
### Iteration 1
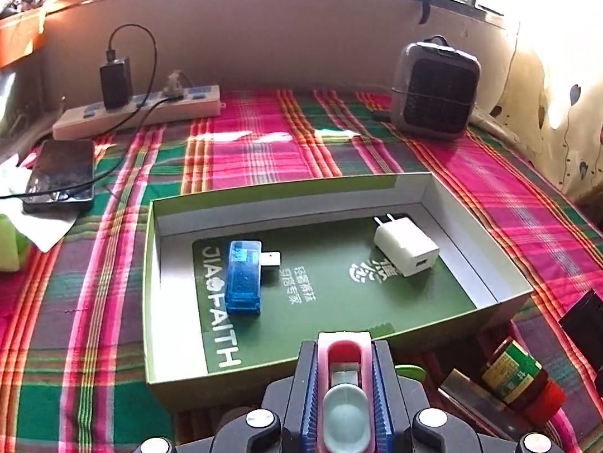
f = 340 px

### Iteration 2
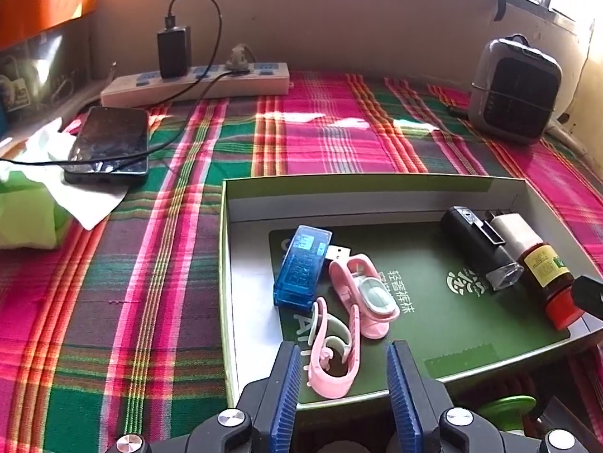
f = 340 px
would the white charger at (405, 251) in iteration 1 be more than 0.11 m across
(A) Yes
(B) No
(B) No
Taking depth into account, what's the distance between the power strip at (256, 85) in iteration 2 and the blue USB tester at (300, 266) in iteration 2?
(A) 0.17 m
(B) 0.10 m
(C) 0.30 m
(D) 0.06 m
(C) 0.30 m
